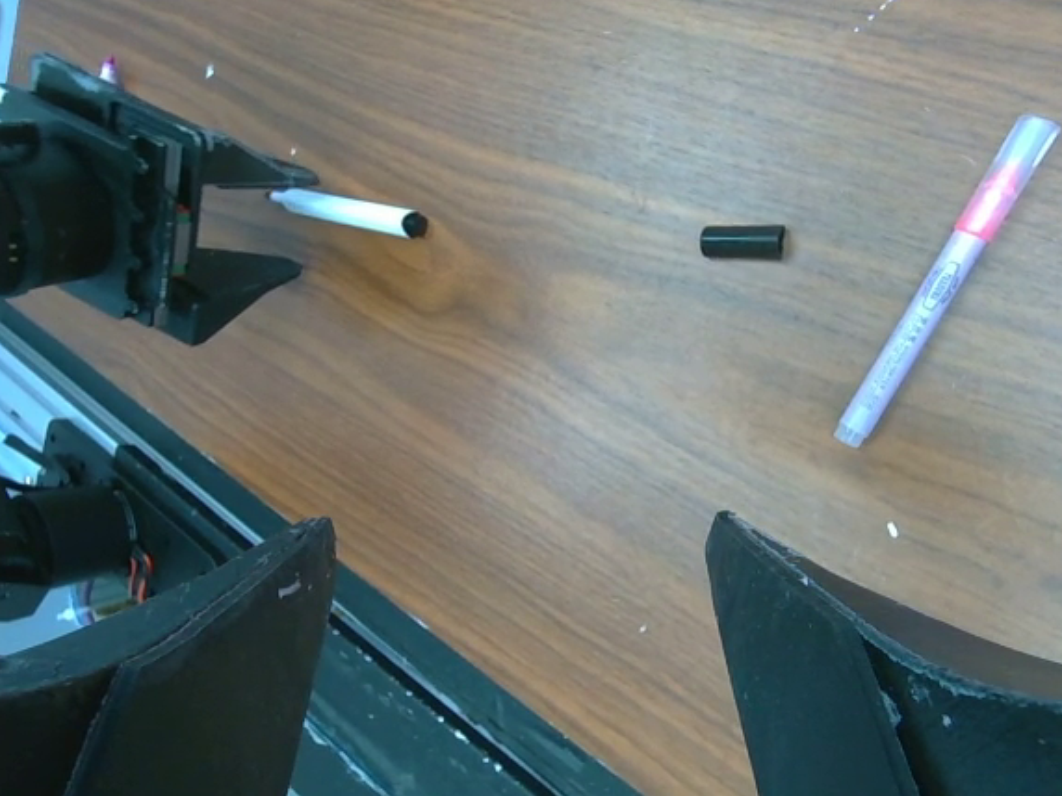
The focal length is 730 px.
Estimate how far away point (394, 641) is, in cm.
39.7
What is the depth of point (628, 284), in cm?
31.1
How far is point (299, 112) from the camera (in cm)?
39.5
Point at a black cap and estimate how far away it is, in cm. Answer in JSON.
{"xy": [723, 242], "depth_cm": 28.3}
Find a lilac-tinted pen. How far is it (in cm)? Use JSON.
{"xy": [1033, 136], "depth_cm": 23.2}
